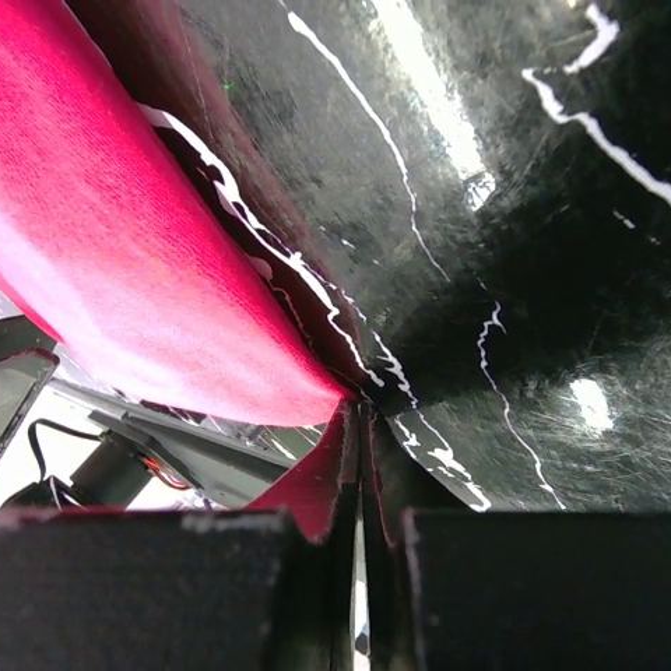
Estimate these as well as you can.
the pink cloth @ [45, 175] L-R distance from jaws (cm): left by 6
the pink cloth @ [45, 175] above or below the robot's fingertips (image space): above
